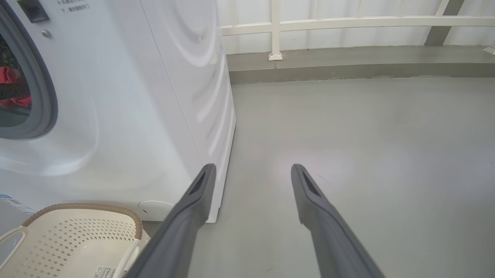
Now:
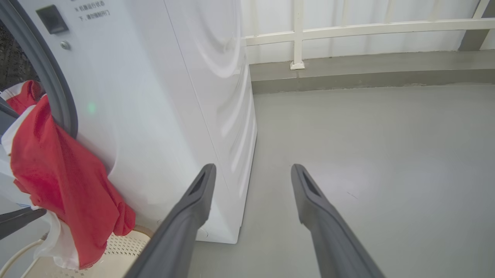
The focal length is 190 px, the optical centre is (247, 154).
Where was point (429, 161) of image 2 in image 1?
[389, 146]
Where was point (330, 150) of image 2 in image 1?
[303, 137]
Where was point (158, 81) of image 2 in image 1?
[135, 68]
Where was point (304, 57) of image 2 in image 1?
[282, 48]
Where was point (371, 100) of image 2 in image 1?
[342, 91]
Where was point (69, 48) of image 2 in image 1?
[50, 36]
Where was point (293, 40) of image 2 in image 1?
[271, 31]
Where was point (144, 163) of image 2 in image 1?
[123, 145]
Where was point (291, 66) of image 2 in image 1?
[270, 57]
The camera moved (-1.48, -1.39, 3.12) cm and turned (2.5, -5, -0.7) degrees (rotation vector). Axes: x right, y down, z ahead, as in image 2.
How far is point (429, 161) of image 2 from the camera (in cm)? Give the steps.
In image 1: (389, 146)
Lens distortion: too large to triangulate
Depth by eye ≈ 50.9 cm
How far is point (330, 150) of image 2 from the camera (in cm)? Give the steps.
In image 1: (303, 137)
Lens distortion: small
With the camera's turn undone = (303, 137) rotated by (-2.5, 5, 0.7) degrees = (322, 146)
Shift in x = 322 - 330 = -8 px, too small to triangulate
Depth by eye ≈ 60.6 cm
